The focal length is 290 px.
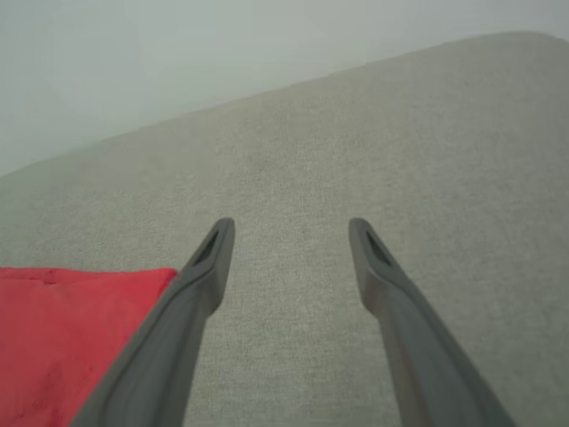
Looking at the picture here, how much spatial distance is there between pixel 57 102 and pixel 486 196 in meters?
0.827

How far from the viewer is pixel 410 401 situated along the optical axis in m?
0.059

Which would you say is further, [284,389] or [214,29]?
[214,29]

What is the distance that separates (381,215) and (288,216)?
3.05 inches

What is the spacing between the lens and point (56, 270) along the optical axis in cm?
28.3

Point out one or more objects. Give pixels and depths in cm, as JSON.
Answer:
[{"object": "garment", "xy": [42, 332], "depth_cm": 22.6}]

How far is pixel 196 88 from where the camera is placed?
0.611 metres

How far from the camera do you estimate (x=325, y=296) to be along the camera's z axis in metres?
0.204

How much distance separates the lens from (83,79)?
1.971 feet

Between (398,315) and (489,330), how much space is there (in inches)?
5.53

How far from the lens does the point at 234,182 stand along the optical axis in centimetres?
30.4

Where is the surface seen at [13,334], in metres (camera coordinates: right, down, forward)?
(-0.224, 0.100, 0.233)

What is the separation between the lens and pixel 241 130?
0.373 meters

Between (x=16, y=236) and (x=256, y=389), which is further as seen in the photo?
(x=16, y=236)

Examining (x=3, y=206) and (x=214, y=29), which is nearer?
(x=3, y=206)

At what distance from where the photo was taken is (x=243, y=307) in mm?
216

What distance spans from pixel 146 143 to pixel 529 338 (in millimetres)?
480

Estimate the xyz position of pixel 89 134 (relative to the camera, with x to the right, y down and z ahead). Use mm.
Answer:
(-477, -192, 701)
